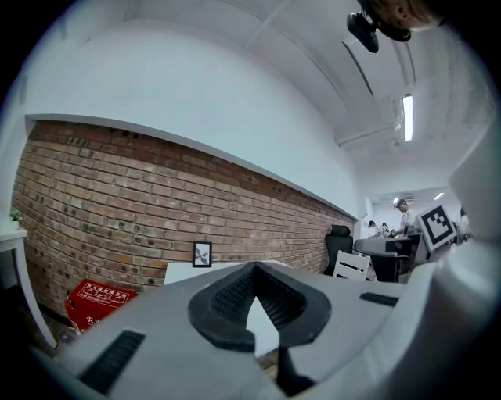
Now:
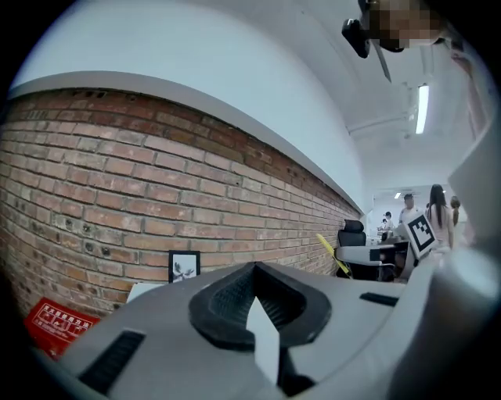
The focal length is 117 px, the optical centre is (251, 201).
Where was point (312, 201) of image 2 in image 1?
[296, 210]
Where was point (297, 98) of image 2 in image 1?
[281, 130]
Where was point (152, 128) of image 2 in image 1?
[180, 166]
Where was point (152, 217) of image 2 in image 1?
[184, 221]
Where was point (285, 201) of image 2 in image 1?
[270, 211]
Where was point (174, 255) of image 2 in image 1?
[197, 244]
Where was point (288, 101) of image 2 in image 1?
[272, 136]
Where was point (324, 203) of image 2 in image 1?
[308, 211]
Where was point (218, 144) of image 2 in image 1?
[223, 175]
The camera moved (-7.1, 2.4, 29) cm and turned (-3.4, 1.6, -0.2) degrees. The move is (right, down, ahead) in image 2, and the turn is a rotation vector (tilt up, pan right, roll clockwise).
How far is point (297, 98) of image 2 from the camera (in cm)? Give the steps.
Same point in image 1: (281, 130)
Lens distortion: too large to triangulate
Estimated depth ≈ 63.6 cm
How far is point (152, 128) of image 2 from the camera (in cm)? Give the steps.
Same point in image 1: (180, 166)
Lens distortion: too large to triangulate
Estimated depth ≈ 32.2 cm
